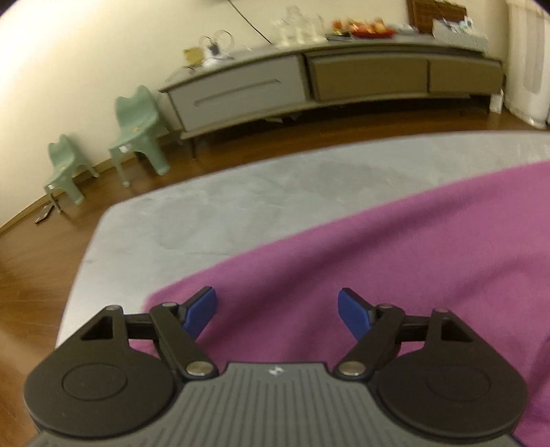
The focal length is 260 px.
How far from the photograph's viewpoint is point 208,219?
10.90 inches

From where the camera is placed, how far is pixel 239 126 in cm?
137.3

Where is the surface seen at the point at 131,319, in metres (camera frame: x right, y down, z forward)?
(-0.055, 0.032, 0.082)

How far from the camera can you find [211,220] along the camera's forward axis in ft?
0.901

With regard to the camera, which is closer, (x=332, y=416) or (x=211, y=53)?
(x=332, y=416)

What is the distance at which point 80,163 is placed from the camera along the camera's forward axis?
135.1 centimetres

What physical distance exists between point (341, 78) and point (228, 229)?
1009 mm

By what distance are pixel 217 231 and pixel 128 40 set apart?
1459mm

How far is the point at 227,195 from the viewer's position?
295 mm

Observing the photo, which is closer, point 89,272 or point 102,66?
point 89,272

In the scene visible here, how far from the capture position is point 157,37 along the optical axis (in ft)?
3.126

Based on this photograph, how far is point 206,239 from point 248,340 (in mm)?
132

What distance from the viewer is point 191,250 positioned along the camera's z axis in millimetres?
253

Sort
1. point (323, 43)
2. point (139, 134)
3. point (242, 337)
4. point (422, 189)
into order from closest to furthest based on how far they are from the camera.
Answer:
point (242, 337), point (422, 189), point (323, 43), point (139, 134)

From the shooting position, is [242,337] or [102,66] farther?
[102,66]

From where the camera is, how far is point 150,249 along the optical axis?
0.878ft

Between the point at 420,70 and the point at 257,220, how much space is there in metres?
1.182

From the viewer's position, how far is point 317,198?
0.851ft

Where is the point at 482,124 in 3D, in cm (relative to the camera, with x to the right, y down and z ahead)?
(113.5, -61.6, 98.8)

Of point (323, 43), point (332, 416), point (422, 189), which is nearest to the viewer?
point (332, 416)

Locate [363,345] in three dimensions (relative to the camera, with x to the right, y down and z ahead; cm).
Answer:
(2.6, 3.3, 7.0)

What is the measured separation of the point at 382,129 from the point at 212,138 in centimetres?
92.1

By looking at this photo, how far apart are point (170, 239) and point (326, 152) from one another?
0.212 meters
